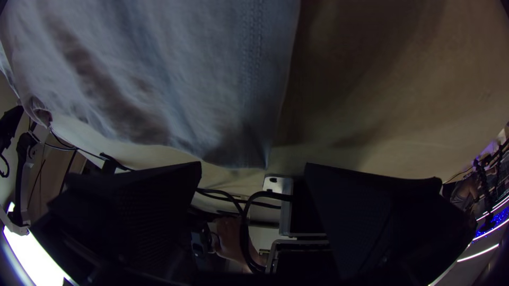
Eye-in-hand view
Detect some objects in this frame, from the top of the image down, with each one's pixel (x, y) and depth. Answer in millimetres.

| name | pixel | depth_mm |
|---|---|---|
| light blue denim shirt | [206, 80] | 79 |
| silver metal bracket | [272, 183] | 180 |

